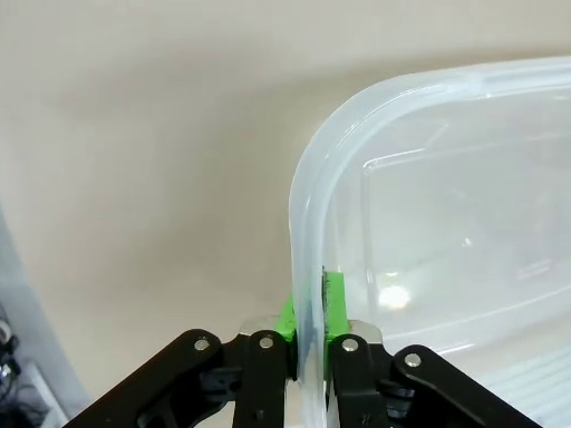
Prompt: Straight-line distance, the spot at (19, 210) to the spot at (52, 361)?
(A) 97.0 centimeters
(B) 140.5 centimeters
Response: B

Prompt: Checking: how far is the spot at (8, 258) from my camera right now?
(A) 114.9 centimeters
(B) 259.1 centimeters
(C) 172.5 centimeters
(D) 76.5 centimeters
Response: A

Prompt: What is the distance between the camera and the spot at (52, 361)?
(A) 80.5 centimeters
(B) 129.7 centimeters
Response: B

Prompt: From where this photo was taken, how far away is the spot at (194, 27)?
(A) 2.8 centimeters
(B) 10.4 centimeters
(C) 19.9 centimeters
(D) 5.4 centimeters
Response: C

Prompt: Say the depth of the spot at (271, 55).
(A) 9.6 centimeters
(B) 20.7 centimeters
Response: B

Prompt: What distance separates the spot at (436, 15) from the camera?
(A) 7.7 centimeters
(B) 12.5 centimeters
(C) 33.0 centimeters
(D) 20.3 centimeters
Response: D

